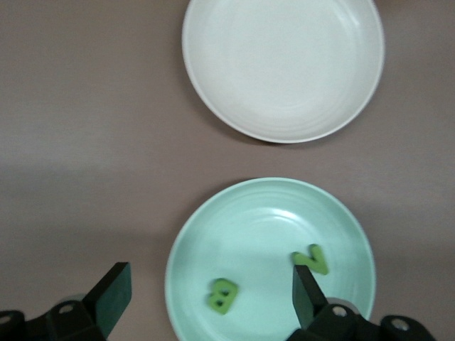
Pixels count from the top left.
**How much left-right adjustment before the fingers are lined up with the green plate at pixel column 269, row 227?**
Close to 5.1 centimeters right.

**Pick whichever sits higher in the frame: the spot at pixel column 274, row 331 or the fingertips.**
In the frame, the fingertips appear higher than the spot at pixel column 274, row 331.

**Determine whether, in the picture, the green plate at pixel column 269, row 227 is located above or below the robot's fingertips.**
The green plate at pixel column 269, row 227 appears above the robot's fingertips in the picture.

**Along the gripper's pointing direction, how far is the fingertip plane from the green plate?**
Looks like 11.4 centimeters.

